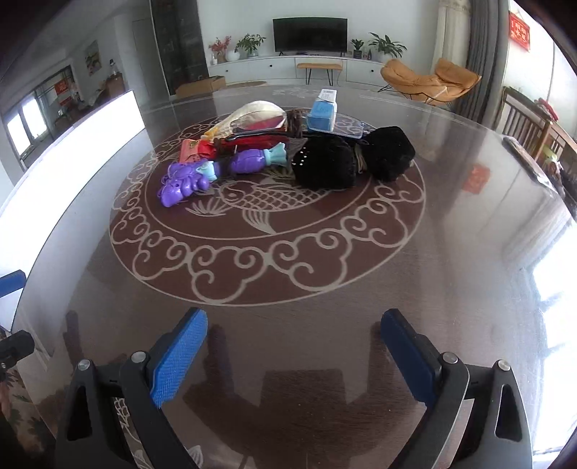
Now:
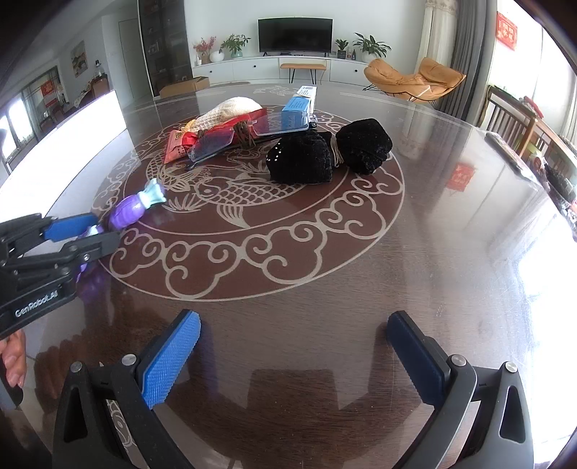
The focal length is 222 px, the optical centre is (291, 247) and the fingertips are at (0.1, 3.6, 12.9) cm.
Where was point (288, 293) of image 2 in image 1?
[314, 299]
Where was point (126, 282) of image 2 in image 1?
[151, 284]
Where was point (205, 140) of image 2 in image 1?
[229, 143]
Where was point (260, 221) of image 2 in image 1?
[286, 227]
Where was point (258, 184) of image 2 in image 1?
[283, 189]
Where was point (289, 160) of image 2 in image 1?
[315, 165]
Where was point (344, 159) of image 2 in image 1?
[368, 166]
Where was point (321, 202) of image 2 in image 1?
[346, 209]
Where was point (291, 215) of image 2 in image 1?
[316, 222]
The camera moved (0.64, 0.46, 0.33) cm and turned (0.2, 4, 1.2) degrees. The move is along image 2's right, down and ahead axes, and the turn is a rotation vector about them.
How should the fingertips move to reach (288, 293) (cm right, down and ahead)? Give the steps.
In image 1: (314, 299)
Lens distortion: small
Corrected for the turn = (314, 299) rotated by (-0.2, -4, -1.2) degrees = (300, 299)
Shift in x = 300 - 288 = 12 px
Pixels from centre = 300 - 291 = 9 px
Depth = (focal length * move right - pixels from centre * move ahead) / shift = (222 * 0.64 - 9 * 0.33) / 12 = (142.08 - 2.97) / 12 = 139.11 / 12 = 11.6 cm
Right of the camera = (x - centre x) * depth / focal length = (288 - 291) * 11.6 / 222 = -0.2 cm
Down from the camera = (y - centre y) * depth / focal length = (293 - 247) * 11.6 / 222 = 2.4 cm
Offset = (right, down, depth) - fingertips = (-0.2, 2.4, 11.6) - (0.1, 3.6, 12.9) = (-0.3, -1.2, -1.3) cm
If I closed now, would that point be between the fingertips? maybe
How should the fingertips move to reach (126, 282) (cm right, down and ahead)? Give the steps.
In image 1: (151, 284)
Lens distortion: too large to triangulate
Estimated depth ~ 11.7 cm
Right of the camera ~ -11.0 cm
Down from the camera ~ 2.3 cm
Offset = (right, down, depth) - fingertips = (-11.0, 2.3, 11.7) - (0.1, 3.6, 12.9) = (-11.1, -1.3, -1.2) cm
If I closed now, would that point be between the fingertips? no
